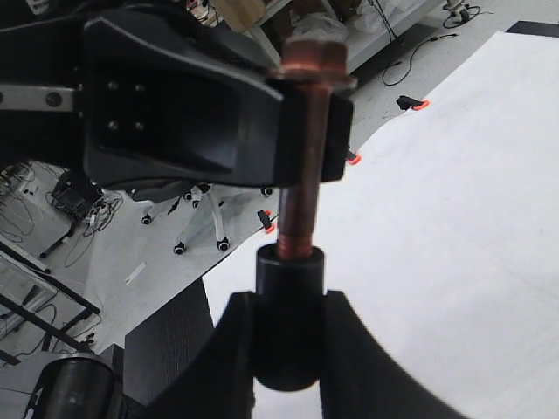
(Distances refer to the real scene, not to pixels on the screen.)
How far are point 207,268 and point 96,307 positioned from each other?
2.241 feet

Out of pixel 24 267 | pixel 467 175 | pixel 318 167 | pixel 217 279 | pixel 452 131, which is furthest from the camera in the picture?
pixel 24 267

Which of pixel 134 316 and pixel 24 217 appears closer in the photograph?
pixel 134 316

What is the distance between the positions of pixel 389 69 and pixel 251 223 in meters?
0.986

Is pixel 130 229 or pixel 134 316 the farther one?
pixel 130 229

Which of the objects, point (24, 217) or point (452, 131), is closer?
point (452, 131)

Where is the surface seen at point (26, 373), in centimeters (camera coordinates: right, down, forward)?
(-23.0, 16.1, 38.0)

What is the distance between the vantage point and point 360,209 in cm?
55.2

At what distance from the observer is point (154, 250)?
2193 mm

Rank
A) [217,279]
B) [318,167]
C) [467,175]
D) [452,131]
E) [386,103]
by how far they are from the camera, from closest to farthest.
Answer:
1. [318,167]
2. [467,175]
3. [452,131]
4. [217,279]
5. [386,103]

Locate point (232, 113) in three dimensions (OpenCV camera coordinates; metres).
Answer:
(-0.013, -0.019, 0.103)

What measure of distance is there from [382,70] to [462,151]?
1.691 m

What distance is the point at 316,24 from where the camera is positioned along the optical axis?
213.9 cm

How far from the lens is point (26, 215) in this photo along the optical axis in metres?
2.811

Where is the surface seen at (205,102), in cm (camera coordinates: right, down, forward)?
(-2.1, -2.3, 11.0)

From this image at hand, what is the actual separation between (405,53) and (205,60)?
7.027 ft

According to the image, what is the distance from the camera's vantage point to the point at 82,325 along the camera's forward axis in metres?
2.082

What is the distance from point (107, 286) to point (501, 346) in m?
2.194

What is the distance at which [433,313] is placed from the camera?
394mm

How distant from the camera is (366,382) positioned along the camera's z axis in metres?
0.074

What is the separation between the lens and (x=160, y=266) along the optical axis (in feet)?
6.703

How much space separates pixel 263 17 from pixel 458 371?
173.9 centimetres

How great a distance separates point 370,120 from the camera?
72.56 inches
